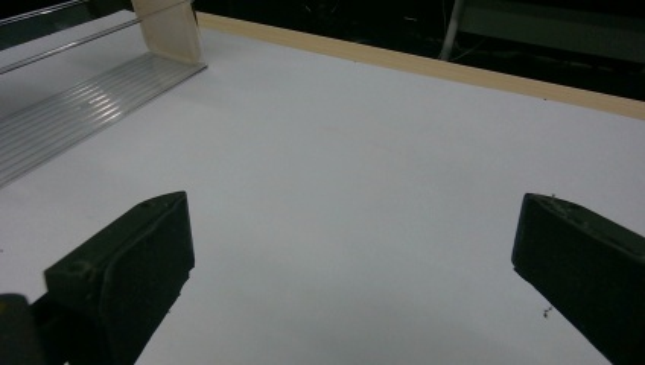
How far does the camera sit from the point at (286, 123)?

about 0.297 m

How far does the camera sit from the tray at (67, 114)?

about 0.310 m

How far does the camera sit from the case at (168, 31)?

about 0.368 m

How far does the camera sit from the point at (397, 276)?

about 0.190 m

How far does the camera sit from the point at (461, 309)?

about 0.175 m

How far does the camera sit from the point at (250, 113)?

about 0.311 m

